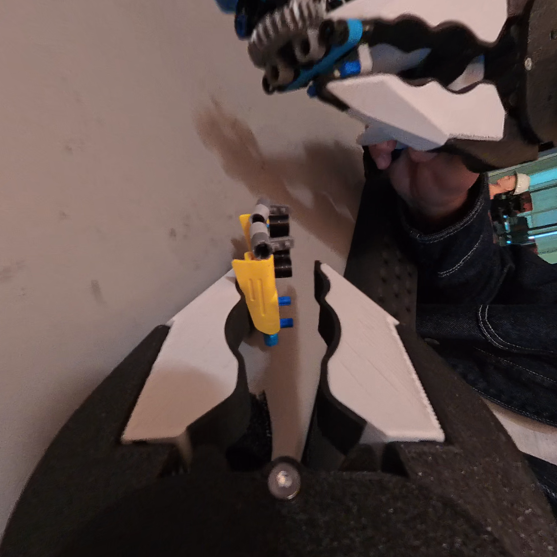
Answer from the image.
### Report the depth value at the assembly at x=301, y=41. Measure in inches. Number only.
4

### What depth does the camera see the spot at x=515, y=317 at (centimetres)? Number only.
27

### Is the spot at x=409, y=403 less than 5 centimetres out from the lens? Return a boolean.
false

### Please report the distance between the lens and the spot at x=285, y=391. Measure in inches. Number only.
7

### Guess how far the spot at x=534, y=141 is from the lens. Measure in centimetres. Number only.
16

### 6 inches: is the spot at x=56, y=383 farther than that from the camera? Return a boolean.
false

